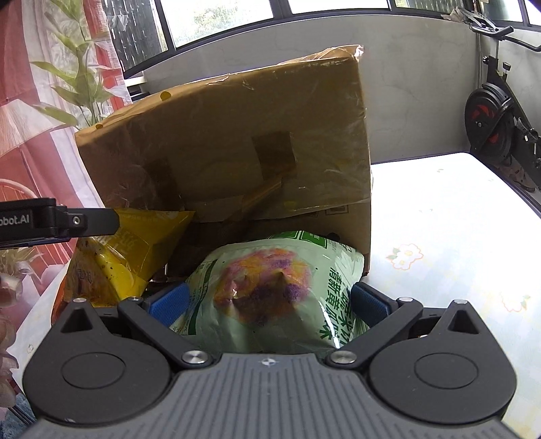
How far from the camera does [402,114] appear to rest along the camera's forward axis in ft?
4.475

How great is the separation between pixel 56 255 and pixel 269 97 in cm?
63.6

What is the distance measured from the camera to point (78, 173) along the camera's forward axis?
0.549 m

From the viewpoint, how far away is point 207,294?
0.416ft

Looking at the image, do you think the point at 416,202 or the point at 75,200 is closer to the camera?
the point at 416,202

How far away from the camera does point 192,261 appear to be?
0.245 meters

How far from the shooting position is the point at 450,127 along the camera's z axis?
1.357 m

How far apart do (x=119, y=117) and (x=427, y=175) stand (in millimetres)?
476

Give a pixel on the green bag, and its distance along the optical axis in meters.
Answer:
(267, 290), 0.113 meters

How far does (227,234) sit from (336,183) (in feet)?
0.364

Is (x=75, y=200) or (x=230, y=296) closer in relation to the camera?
(x=230, y=296)

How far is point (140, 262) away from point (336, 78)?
197 mm

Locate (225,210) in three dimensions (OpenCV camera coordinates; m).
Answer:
(-0.040, -0.012, 0.228)

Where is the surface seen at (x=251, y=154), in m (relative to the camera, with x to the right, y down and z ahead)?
(-0.014, -0.055, 0.193)

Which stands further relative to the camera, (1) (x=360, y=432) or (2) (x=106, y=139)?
(2) (x=106, y=139)

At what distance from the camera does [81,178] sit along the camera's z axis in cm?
56.1

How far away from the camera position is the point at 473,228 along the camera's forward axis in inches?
10.18

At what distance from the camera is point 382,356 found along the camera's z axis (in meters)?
0.054
